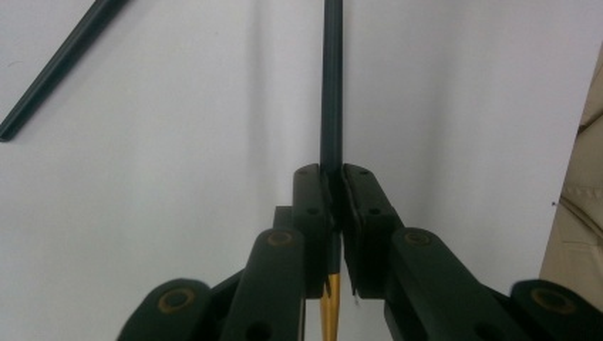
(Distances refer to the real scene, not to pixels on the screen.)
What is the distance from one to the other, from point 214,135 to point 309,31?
0.06 meters

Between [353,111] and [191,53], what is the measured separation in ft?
0.26

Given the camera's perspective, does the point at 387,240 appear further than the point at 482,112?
No

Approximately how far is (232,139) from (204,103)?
2.1cm

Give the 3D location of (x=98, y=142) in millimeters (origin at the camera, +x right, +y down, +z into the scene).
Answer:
(-91, -12, 138)

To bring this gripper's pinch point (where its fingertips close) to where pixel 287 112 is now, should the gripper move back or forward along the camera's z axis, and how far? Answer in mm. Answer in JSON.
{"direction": "forward", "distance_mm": 29}

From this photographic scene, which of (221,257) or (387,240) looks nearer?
(387,240)

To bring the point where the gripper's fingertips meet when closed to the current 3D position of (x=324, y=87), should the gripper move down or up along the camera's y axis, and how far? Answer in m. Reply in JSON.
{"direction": "up", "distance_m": 0.043}

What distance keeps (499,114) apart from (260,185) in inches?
4.75

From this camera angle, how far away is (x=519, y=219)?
0.510ft

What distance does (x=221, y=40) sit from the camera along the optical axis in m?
0.14

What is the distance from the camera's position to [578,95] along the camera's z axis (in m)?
0.15

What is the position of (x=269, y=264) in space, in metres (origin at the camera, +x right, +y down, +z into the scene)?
(-0.007, 0.019, 0.062)

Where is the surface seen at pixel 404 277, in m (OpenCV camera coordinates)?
(0.020, 0.021, 0.061)

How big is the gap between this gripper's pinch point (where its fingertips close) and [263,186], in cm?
4.2

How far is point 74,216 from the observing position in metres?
0.14

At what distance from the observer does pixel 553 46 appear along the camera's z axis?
0.484ft

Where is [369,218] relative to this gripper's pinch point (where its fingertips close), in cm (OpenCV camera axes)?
(0.6, 0.4, -4.0)

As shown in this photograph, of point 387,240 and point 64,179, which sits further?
point 64,179

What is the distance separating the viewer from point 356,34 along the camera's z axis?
5.55 inches

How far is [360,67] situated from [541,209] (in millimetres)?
117

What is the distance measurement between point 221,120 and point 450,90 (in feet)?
0.36

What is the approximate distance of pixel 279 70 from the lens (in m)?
0.14

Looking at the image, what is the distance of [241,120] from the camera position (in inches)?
5.55

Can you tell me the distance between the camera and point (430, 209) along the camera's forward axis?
152mm
